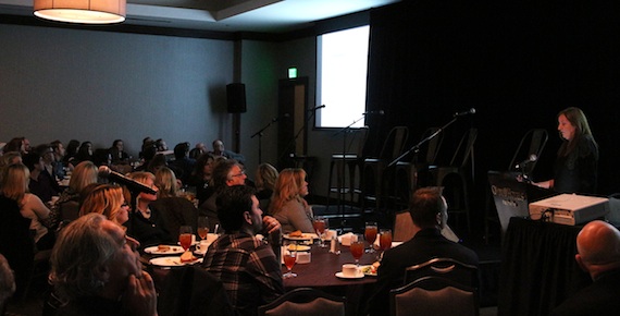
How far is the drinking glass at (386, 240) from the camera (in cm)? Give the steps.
Edges: (385, 230), (385, 250)
Physical span across the line of sight: about 12.0 cm
Span in the image = 250 - 230 = 20 px
Focal length: about 740 px
Distance from the camera = focal length * physical span / span in the image = 740 * 12.0 / 20 = 444.0 cm
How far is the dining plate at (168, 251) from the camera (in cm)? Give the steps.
Edges: (143, 249), (183, 249)
Physical span across the line of sight: about 24.1 cm
Span in the image = 183 - 143 = 40 px
Distance from the camera = focal length * physical span / span in the image = 740 * 24.1 / 40 = 445.9 cm
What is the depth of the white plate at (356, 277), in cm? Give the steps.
Edges: (335, 275), (364, 277)
Physical span across the line of sight: about 15.4 cm
Span in the image = sqrt((364 - 335)^2 + (277 - 275)^2) = 29 px
Distance from the camera = focal length * physical span / span in the image = 740 * 15.4 / 29 = 393.0 cm
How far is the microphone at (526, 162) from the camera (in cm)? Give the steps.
Edges: (514, 167), (537, 156)
Physical span across the line of sight: about 21.0 cm
Span in the image = sqrt((537 - 514)^2 + (167 - 156)^2) = 25 px
Distance from the camera = focal length * physical span / span in the image = 740 * 21.0 / 25 = 621.6 cm
